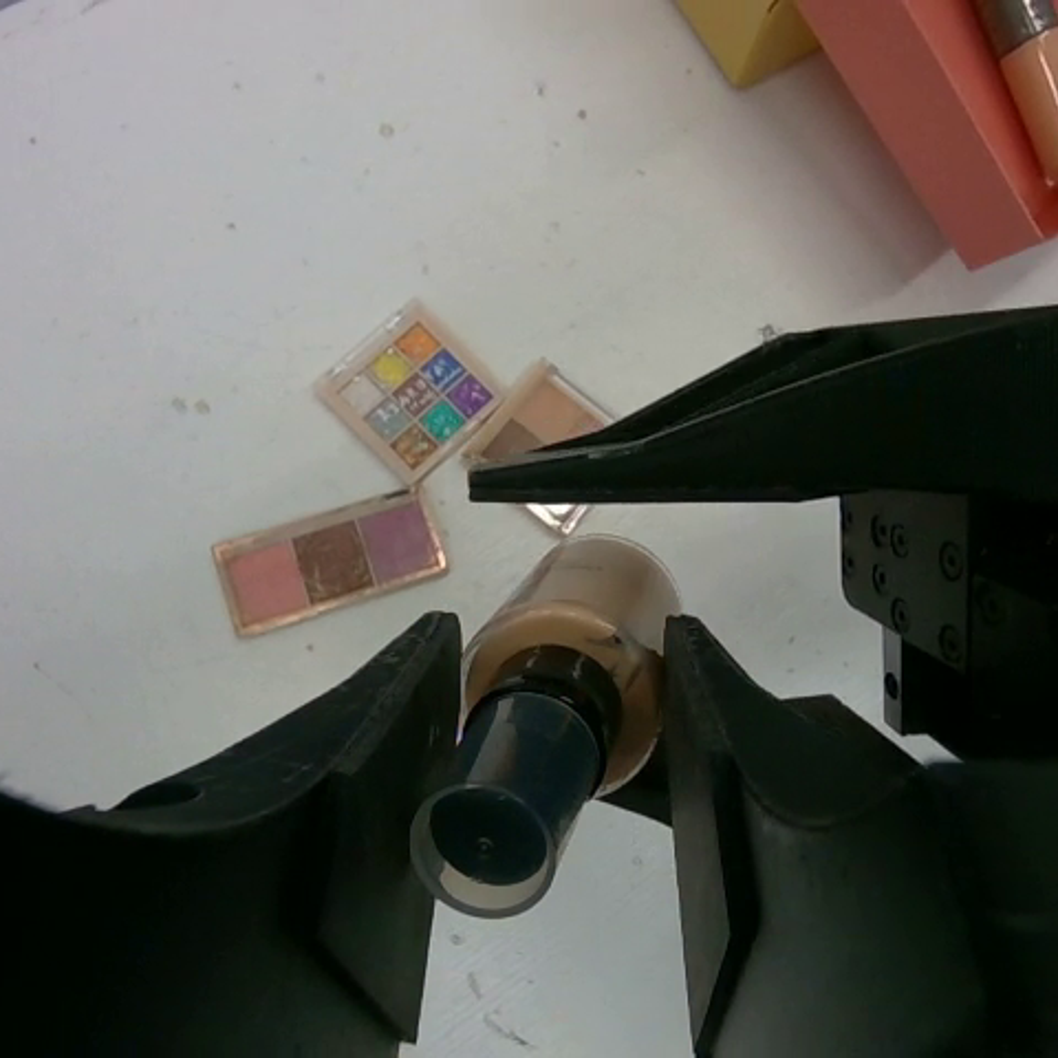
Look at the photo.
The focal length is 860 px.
**Horizontally, relative to the striped palette located at x=331, y=563, is the tan palette located at x=538, y=408 left or right in the picture?**
right

**If the robot picked up the rainbow palette located at x=411, y=391, would it need to carry it left or right to reach the orange drawer located at x=918, y=133?**
right

**Left or right: which way does the rainbow palette located at x=411, y=391 travel to reach the tan bottle located at x=591, y=613 in this shot?**
right

**To reach the striped palette located at x=331, y=563, which is stationary, would the tan bottle located at x=591, y=613 move closer to the camera or farther from the camera?**
farther

